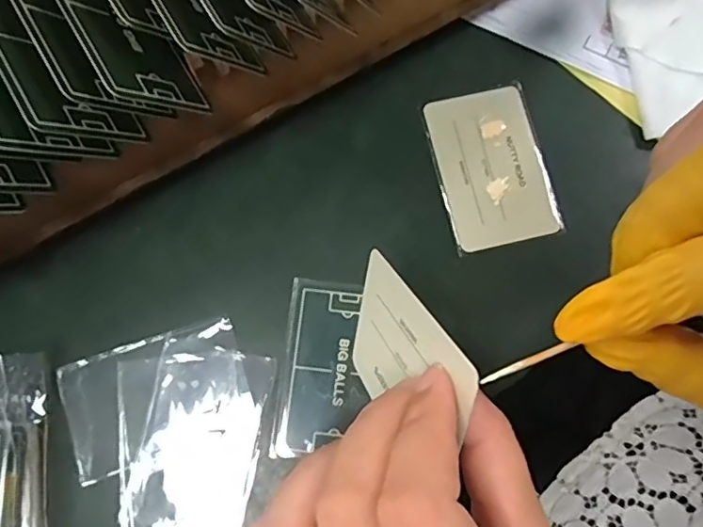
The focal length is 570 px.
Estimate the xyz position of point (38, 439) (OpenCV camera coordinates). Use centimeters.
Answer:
(-14.6, 8.2, 26.6)

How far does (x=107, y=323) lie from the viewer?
0.936ft

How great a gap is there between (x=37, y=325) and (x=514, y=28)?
0.974ft

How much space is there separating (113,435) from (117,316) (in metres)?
0.057

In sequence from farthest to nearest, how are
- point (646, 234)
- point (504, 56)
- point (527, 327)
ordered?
1. point (504, 56)
2. point (527, 327)
3. point (646, 234)

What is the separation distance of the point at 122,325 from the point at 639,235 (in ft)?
0.779

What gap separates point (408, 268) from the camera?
29.2cm

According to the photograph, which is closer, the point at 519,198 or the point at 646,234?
the point at 646,234

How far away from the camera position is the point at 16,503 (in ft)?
0.833

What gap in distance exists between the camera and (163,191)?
0.961ft

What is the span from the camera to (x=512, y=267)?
11.56 inches

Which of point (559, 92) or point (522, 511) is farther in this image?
point (559, 92)

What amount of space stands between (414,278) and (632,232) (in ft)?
0.478

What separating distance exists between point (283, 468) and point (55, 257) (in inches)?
6.16

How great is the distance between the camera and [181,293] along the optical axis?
29.0 centimetres

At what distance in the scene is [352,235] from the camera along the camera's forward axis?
0.979 ft

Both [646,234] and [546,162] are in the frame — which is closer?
[646,234]

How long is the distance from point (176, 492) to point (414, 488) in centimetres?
17.8

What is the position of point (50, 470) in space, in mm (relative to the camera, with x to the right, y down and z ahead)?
(-140, 96, 266)

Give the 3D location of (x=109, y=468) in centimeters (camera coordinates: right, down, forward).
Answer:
(-11.4, 9.6, 26.8)

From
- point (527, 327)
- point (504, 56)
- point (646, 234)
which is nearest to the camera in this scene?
point (646, 234)

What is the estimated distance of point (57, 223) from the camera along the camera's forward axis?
0.273m

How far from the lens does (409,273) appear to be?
292 mm
